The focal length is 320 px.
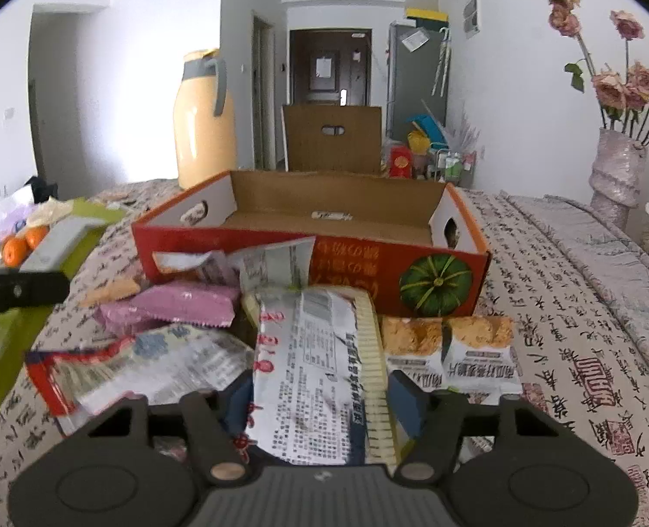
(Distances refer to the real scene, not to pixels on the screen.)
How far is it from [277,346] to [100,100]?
148.83 inches

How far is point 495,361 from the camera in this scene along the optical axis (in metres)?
0.19

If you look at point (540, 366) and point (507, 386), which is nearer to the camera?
point (507, 386)

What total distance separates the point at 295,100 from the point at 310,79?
0.41 metres

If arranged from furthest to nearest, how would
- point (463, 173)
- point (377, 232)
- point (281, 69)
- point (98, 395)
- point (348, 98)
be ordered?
point (348, 98) → point (281, 69) → point (463, 173) → point (377, 232) → point (98, 395)

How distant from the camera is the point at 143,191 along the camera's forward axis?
26.62 inches

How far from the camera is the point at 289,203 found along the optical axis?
1.571 feet

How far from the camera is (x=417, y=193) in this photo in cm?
43.0

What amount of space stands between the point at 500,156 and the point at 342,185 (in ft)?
4.69

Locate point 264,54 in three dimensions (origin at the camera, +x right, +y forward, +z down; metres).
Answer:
(-0.757, 3.454, -2.709)

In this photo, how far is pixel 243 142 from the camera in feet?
10.43

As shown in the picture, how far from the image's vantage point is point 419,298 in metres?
0.25

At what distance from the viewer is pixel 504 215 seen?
540 millimetres

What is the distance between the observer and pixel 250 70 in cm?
302.3

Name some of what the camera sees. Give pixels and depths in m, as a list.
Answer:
- box [315,266]: 0.256 m
- cracker packet [453,350]: 0.203 m
- silver-and-cream snack packet [319,370]: 0.149 m

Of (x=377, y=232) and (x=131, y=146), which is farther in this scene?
(x=131, y=146)

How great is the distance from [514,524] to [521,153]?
5.069 feet

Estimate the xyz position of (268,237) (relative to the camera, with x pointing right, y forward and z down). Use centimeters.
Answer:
(-4.3, 25.0, -2.0)
